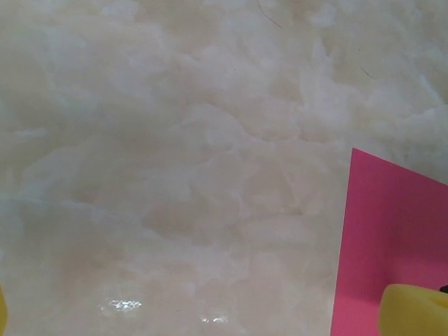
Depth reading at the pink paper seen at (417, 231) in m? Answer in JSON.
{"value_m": 0.223}

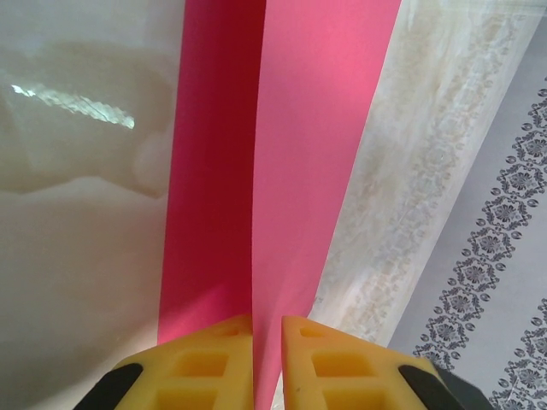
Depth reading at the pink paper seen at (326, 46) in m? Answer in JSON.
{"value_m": 0.095}

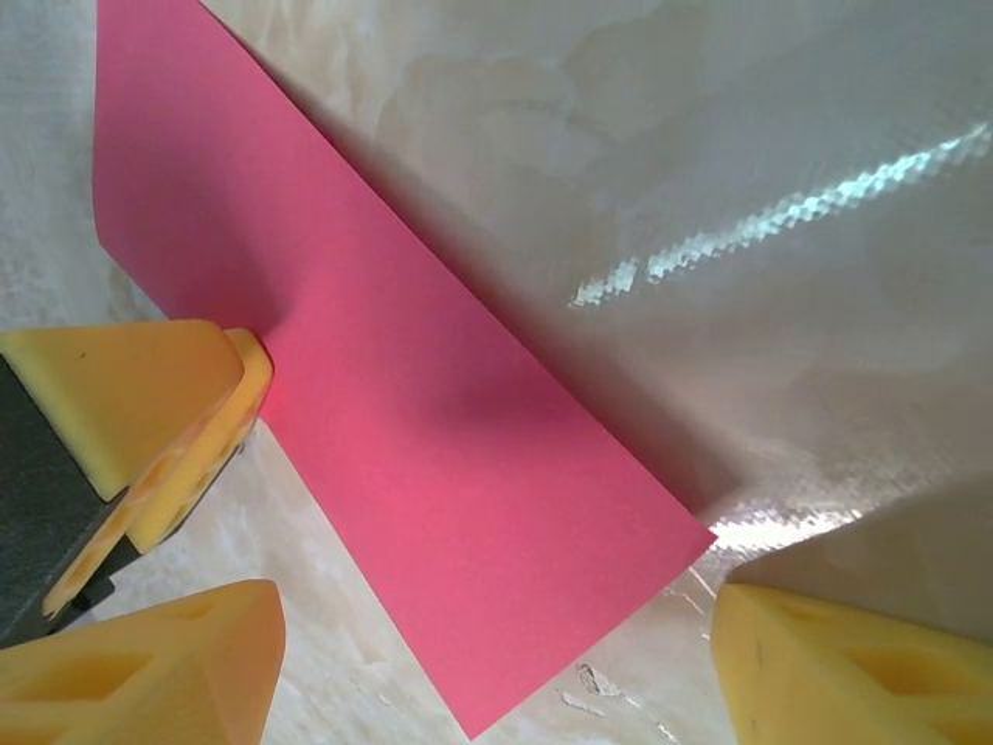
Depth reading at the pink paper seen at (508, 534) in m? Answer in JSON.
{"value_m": 0.117}

